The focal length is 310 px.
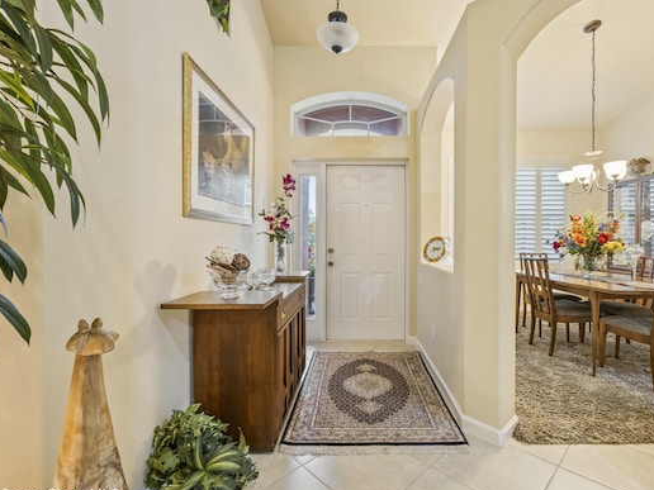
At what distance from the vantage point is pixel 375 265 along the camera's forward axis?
3.64 m

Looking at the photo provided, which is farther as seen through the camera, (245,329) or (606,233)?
(606,233)

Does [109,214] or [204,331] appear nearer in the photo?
[109,214]

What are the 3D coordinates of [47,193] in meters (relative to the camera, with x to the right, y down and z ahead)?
(-0.59, -0.11, 0.72)

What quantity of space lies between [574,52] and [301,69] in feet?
10.7

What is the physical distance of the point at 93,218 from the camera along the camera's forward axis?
1226 mm

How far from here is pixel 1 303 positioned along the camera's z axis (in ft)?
2.09

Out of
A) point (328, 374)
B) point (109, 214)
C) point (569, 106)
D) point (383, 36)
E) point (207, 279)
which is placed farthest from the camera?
point (569, 106)

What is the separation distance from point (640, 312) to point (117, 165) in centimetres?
399

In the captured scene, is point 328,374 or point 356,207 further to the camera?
point 356,207

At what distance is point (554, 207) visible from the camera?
463 cm

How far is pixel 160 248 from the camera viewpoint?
1603 mm

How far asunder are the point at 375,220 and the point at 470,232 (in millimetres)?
1878

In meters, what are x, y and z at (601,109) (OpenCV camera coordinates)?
(4.04, -1.99, 4.19)

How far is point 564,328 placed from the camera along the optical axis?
3.70 meters

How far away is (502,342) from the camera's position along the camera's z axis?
1.71 meters

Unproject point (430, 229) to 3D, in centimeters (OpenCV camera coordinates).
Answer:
(112, -16, 322)

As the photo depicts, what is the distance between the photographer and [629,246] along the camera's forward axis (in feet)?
12.0

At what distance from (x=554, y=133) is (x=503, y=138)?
162 inches

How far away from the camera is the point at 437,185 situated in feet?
10.5

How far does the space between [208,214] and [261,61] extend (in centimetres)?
201

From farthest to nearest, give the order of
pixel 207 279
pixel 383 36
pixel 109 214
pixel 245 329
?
pixel 383 36
pixel 207 279
pixel 245 329
pixel 109 214

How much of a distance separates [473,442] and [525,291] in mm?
2377
